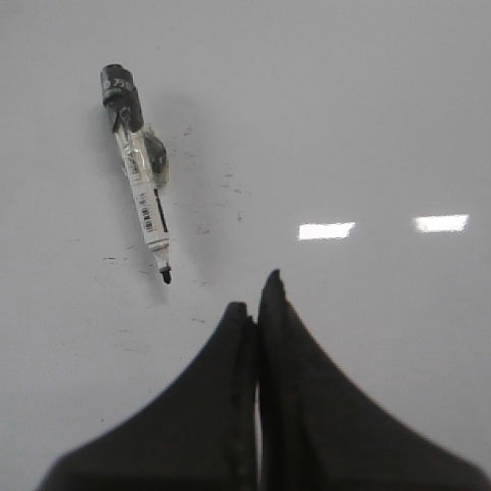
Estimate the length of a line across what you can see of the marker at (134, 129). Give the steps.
Physical size ≈ 10.7 cm
Edges: (115, 65), (168, 240)
Size in pixels = √((168 - 115)² + (240 - 65)²) = 183 px
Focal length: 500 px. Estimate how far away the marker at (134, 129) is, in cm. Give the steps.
Distance = focal length × physical size / size in pixels = 500 × 10.7 / 183 = 29.2 cm
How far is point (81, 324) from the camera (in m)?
0.321
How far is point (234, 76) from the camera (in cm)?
33.4
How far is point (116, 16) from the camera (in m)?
0.336
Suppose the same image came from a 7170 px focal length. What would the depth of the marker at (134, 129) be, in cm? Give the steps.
Distance = focal length × physical size / size in pixels = 7170 × 10.7 / 183 = 419.2 cm
